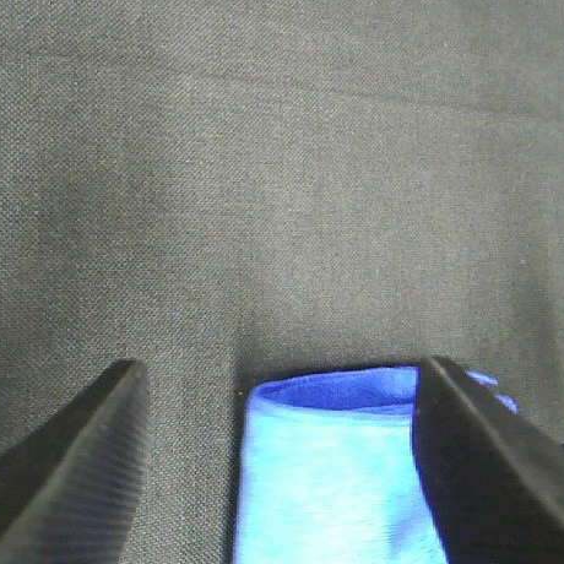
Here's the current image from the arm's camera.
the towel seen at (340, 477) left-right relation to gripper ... right
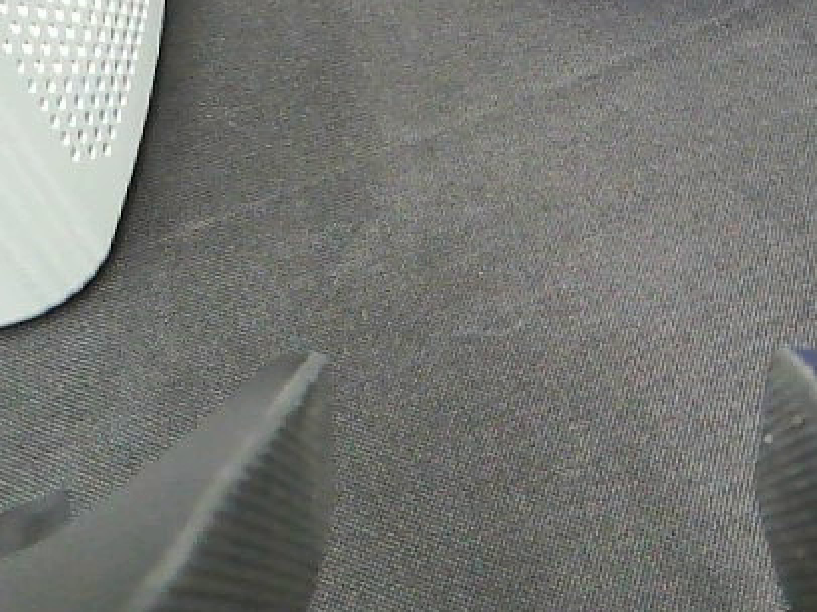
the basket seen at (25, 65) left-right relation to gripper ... left
